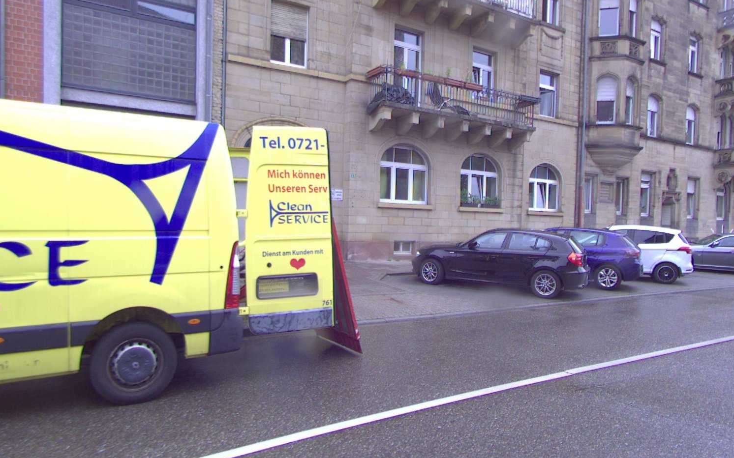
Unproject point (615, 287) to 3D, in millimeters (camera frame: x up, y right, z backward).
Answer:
(-1399, 6231, -12033)

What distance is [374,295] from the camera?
9.52m

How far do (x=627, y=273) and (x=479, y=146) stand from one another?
7239mm

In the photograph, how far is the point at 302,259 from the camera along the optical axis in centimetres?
488

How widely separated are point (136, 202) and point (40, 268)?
0.84m

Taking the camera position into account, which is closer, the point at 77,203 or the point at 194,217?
the point at 77,203

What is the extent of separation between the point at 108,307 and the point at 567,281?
356 inches

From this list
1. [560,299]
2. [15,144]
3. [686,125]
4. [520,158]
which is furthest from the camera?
[686,125]

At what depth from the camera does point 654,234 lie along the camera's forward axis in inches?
548

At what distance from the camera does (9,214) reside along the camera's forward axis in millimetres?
3693

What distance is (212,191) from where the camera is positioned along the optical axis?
449cm

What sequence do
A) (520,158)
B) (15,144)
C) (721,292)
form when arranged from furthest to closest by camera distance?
1. (520,158)
2. (721,292)
3. (15,144)

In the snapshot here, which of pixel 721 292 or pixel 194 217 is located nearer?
pixel 194 217

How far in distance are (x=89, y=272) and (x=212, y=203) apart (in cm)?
113

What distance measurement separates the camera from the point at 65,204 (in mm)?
3876

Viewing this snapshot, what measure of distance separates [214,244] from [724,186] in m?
32.2

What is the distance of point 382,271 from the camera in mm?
12807

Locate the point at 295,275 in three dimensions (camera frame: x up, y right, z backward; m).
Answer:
(-0.45, -0.71, -4.88)

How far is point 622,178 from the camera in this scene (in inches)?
898

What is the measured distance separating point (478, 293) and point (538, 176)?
36.8ft

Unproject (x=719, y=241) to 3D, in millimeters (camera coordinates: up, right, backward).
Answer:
(-455, 13637, -18542)

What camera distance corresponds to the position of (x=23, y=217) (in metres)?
3.74

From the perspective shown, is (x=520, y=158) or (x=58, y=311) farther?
(x=520, y=158)
